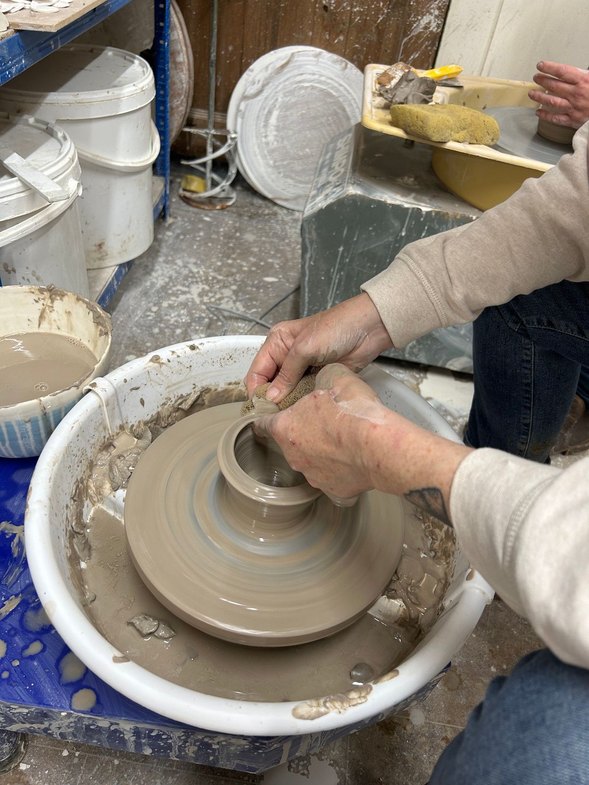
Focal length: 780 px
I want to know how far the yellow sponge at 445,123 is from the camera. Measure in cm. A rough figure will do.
Approximately 129 cm
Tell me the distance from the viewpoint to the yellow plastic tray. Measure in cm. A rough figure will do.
Approximately 141 cm
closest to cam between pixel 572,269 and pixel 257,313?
Pixel 572,269
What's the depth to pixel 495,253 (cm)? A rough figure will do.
Approximately 100 cm
